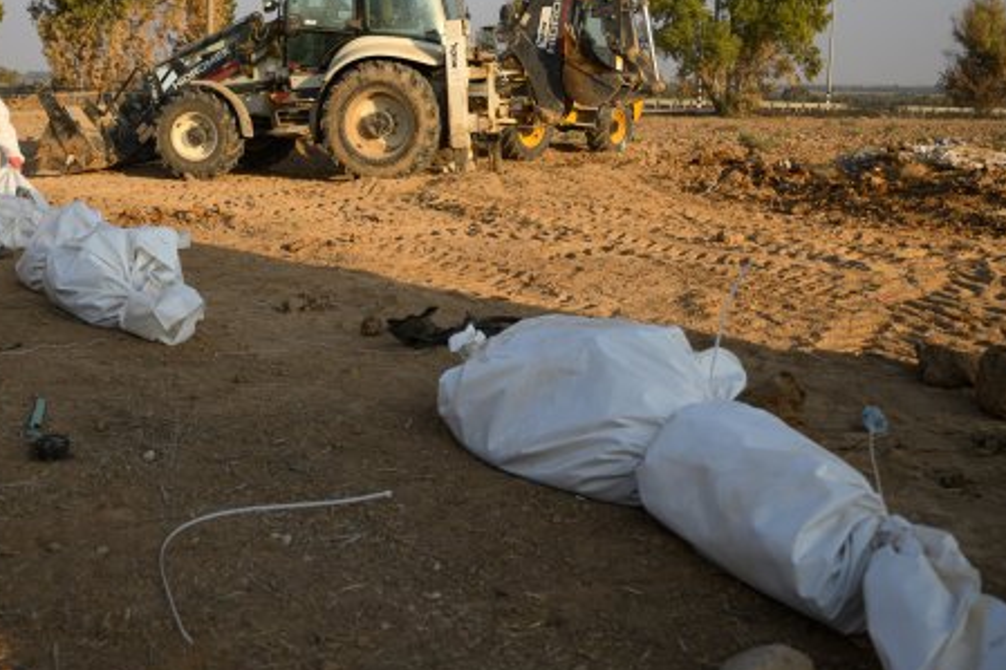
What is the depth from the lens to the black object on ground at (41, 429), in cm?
326.0
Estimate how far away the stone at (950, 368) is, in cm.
421.1
